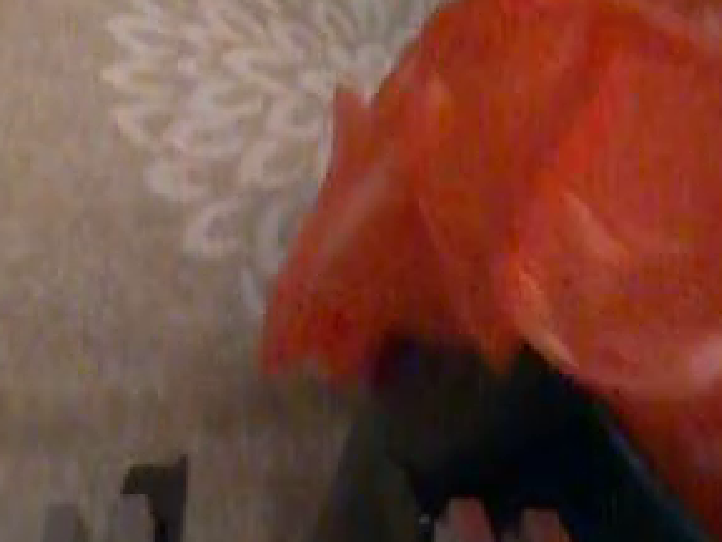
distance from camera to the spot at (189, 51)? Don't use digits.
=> Sixty-four centimetres
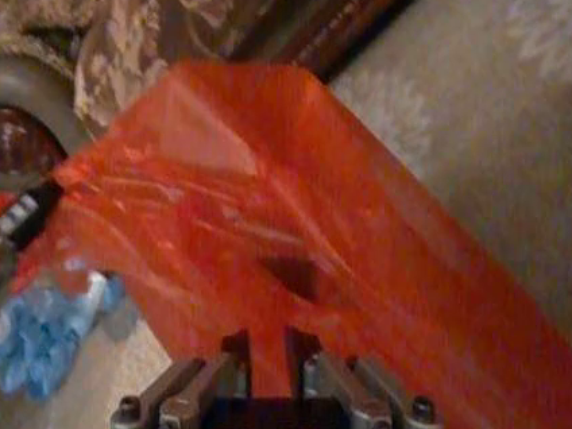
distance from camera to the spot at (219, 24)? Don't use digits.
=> Eighty-three centimetres
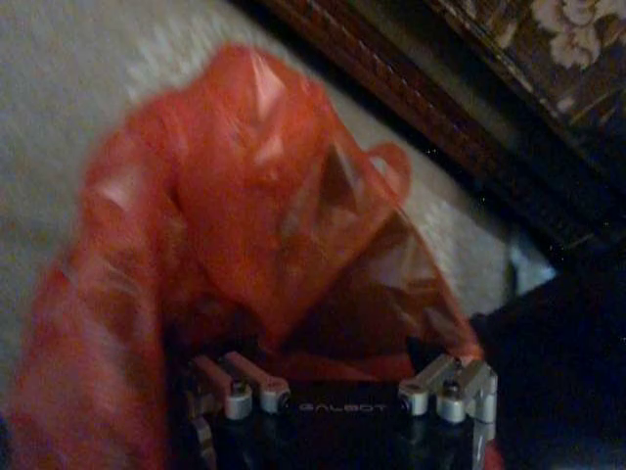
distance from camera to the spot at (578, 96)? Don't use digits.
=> Sixty centimetres
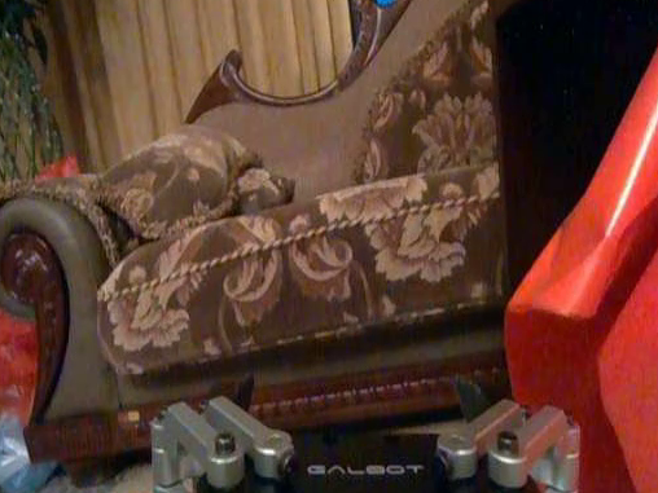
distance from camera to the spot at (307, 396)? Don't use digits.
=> One hundred two centimetres
